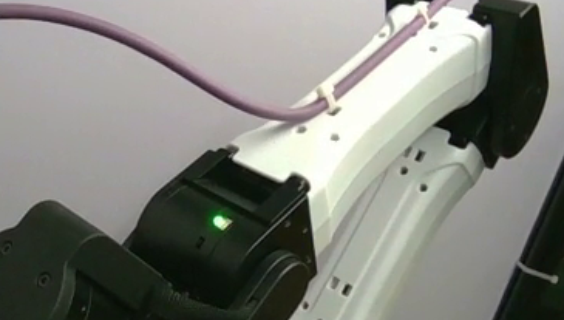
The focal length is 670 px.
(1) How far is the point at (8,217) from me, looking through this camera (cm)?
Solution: The camera is 73.9 cm from the point at (8,217).
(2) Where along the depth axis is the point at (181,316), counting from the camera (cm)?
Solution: I'd say 27.4 cm.
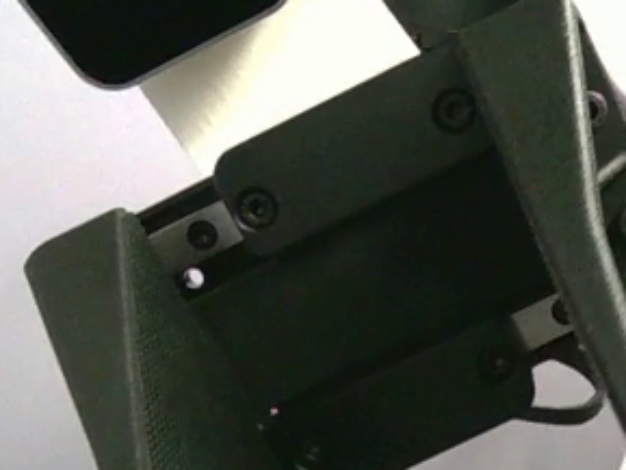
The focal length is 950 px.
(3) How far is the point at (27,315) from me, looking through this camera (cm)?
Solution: The camera is 80.6 cm from the point at (27,315).
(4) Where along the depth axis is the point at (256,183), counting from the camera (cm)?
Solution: I'd say 17.7 cm.
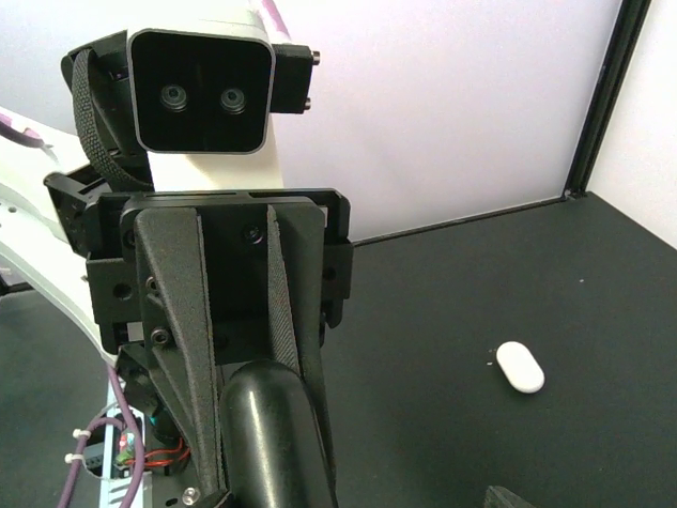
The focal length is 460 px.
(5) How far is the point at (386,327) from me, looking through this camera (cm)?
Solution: The camera is 60.3 cm from the point at (386,327).
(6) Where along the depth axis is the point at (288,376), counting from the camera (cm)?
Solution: I'd say 12.8 cm.
